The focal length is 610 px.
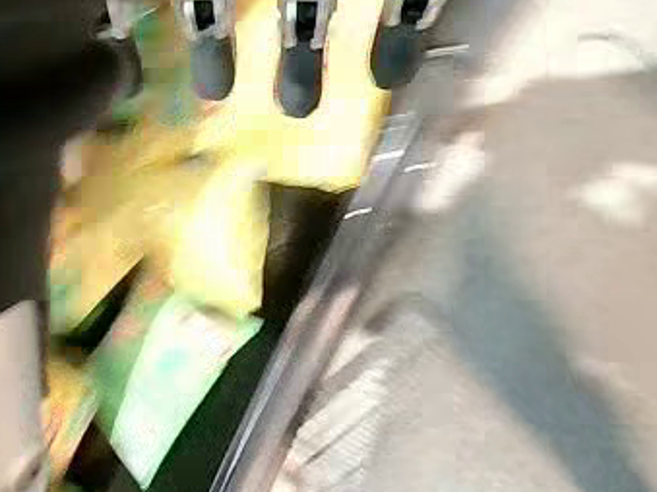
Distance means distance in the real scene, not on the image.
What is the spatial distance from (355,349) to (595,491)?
26.1 cm

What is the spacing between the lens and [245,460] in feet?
2.468

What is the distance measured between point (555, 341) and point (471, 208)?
0.153 m

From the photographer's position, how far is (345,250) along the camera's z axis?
69.2 cm

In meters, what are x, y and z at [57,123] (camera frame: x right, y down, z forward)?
(-0.027, -0.012, 0.057)

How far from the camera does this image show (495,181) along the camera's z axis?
2.221 feet

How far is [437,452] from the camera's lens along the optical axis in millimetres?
700

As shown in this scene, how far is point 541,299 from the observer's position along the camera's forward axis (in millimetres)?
660

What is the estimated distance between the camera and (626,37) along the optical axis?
2.091 feet

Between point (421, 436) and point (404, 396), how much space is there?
1.78 inches

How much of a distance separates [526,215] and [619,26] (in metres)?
0.194

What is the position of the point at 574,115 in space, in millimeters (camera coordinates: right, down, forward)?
(232, -127, 652)

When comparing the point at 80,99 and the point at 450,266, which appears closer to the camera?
the point at 80,99

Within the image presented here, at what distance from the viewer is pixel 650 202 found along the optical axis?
628mm

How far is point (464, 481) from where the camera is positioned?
68.8 centimetres

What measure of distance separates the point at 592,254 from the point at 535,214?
0.062m

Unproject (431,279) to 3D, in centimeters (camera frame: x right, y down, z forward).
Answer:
(10.8, 3.7, 70.2)

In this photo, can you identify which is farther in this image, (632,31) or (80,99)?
(632,31)

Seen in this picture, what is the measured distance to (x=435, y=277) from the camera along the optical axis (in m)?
0.700
